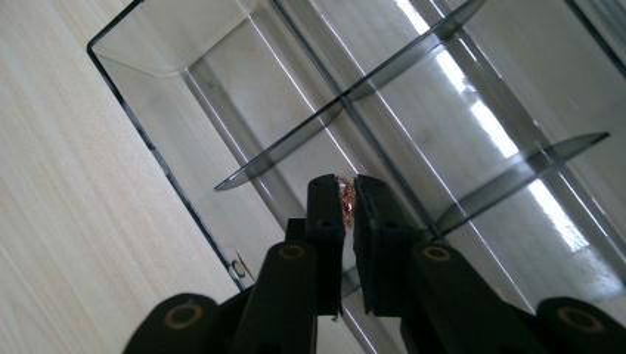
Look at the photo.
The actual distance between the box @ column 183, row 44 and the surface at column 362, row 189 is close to 4.5 inches.
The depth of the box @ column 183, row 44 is 5.9 inches.
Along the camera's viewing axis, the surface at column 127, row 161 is 6.3 inches out.
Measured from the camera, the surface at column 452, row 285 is 2.3 inches away.
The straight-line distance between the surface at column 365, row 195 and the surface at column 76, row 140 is 6.2 inches.
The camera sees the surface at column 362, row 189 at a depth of 3.9 inches.
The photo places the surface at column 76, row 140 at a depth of 6.5 inches.
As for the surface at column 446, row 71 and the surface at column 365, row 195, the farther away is the surface at column 446, row 71.
